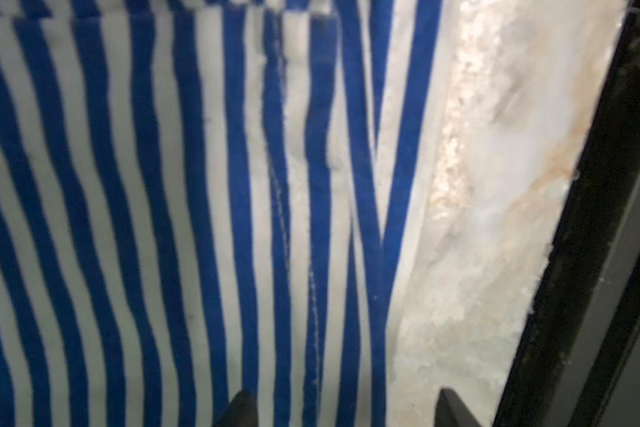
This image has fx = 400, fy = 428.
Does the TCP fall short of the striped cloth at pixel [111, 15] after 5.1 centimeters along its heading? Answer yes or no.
No.
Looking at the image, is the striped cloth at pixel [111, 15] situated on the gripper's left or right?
Left.
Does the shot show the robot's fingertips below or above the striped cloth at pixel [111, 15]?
Below.
